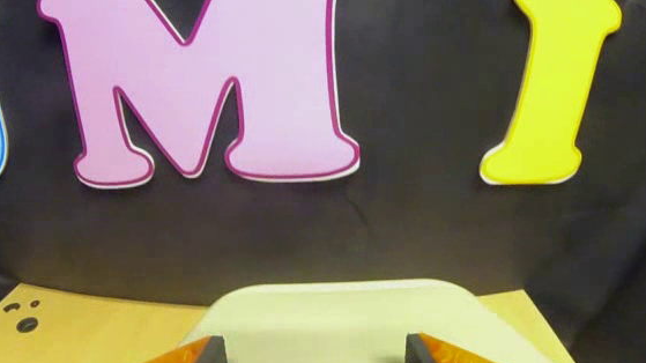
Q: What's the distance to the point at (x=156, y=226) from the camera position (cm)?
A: Approx. 45 centimetres.
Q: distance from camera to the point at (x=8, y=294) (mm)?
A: Approx. 587 millimetres.
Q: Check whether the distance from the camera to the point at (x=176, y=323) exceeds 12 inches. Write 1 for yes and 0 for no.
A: 1
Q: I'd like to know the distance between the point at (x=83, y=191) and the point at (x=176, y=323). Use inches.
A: Approx. 12 inches.
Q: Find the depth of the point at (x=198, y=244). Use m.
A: Approx. 0.47 metres.
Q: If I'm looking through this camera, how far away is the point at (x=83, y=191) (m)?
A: Approx. 0.41 metres.
